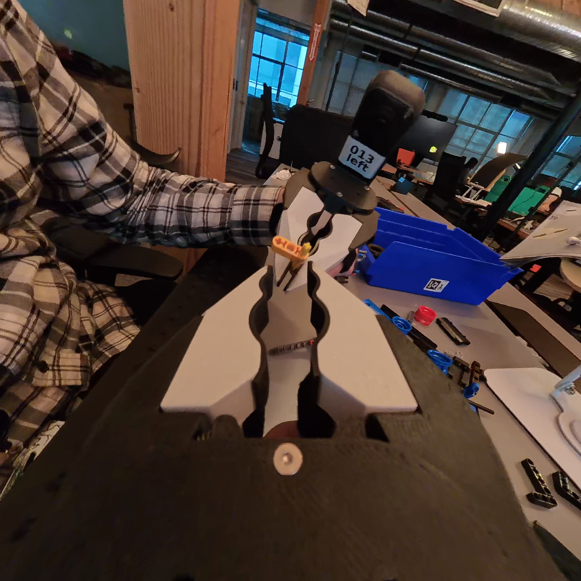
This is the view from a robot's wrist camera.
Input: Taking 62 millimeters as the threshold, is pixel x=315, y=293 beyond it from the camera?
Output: Yes.
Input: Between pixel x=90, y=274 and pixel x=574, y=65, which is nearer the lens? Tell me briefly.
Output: It looks like pixel x=90, y=274 is nearer.
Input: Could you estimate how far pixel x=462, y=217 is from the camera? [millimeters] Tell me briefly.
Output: Estimated at 2203 millimeters.
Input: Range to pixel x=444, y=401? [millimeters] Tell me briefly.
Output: Looks like 64 millimeters.
